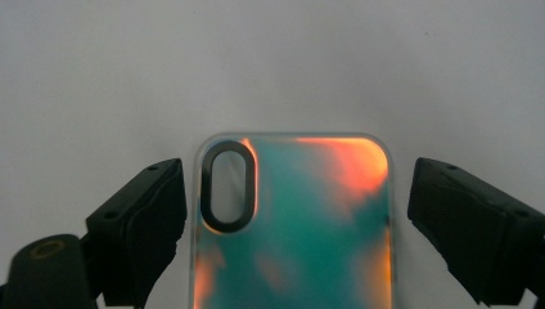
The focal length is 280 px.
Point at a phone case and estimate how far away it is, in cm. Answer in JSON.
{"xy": [300, 255], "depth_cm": 8.8}
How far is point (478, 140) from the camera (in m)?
0.12
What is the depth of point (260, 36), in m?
0.12
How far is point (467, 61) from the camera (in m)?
0.12
